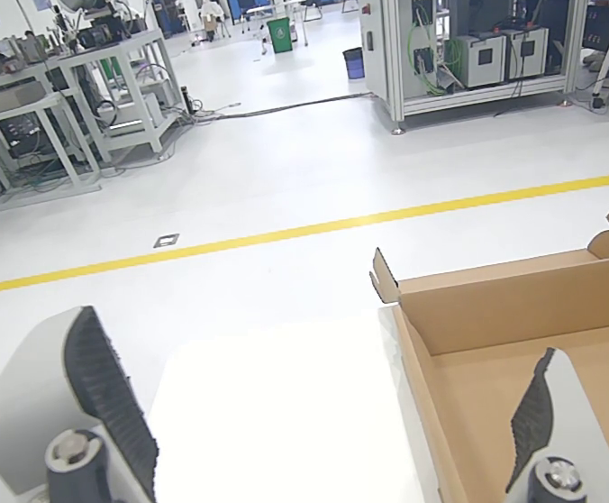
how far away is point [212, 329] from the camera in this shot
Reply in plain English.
From the lens, point [212, 329] is about 165.1 cm away.
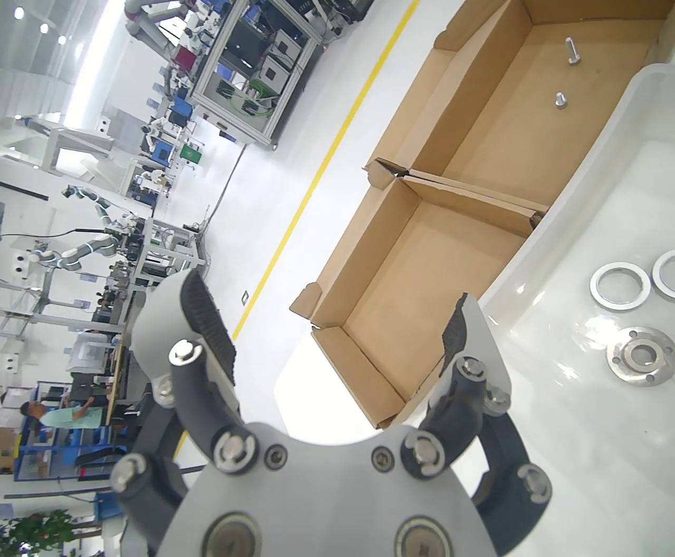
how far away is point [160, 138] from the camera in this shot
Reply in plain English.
From the lens, point [160, 138] is about 541.5 cm away.
